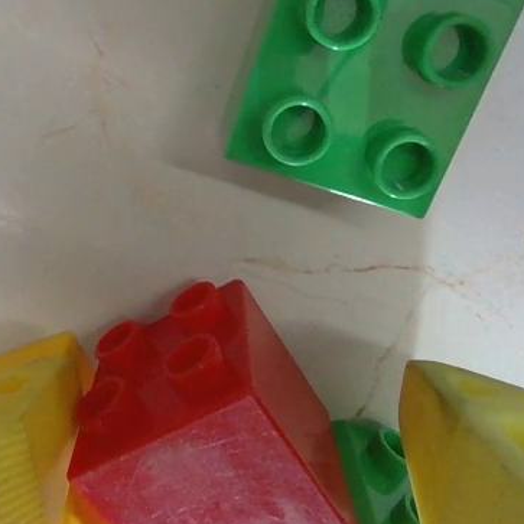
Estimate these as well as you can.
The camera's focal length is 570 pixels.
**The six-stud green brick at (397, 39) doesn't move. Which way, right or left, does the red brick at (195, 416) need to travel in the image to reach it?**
right

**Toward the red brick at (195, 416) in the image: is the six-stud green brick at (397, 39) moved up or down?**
down

